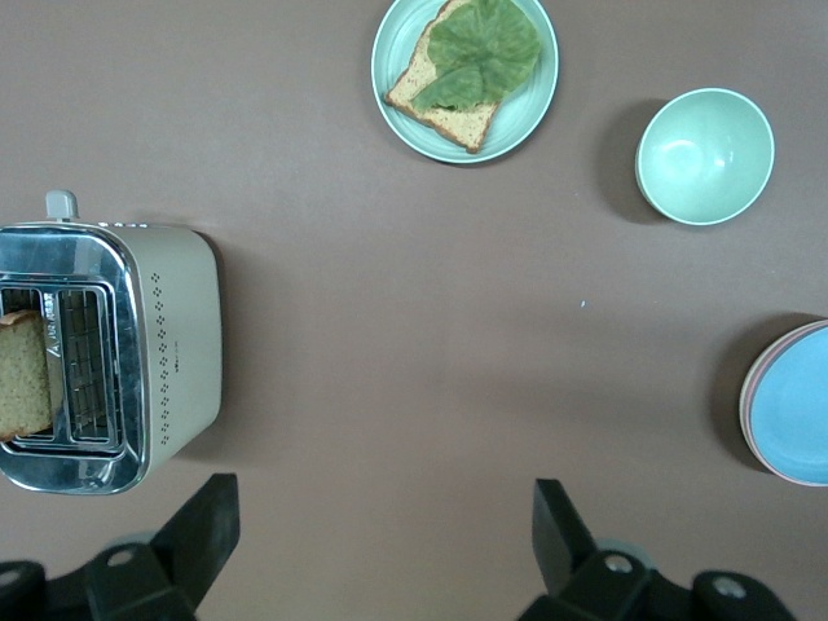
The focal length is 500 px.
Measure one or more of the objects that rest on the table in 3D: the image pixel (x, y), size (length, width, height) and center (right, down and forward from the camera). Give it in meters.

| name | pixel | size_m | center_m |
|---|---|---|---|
| mint green bowl | [708, 154] | [0.132, 0.128, 0.044] | [0.306, -0.162, 0.533] |

